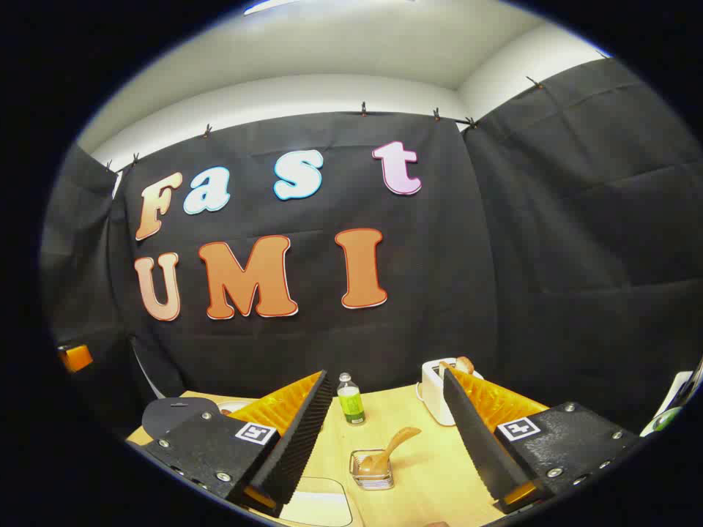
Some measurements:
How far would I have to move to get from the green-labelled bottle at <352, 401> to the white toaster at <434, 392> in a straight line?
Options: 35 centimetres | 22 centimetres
22 centimetres
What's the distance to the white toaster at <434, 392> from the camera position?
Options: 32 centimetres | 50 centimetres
50 centimetres
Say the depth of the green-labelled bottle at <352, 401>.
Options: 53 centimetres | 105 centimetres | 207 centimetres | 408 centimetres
53 centimetres
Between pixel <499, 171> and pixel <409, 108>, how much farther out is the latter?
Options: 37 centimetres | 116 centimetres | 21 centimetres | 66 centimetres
21 centimetres
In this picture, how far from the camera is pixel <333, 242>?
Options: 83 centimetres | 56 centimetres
83 centimetres
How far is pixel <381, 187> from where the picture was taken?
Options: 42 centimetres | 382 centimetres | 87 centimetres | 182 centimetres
87 centimetres
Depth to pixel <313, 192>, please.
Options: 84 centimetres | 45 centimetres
84 centimetres
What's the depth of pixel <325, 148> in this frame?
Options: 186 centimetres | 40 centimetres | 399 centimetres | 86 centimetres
86 centimetres
